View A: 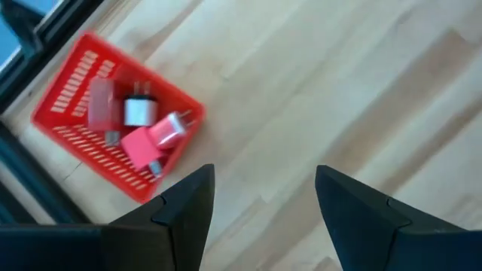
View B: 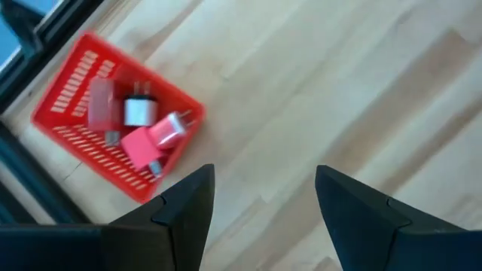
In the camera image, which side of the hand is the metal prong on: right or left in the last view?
left
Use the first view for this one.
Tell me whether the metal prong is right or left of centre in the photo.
left
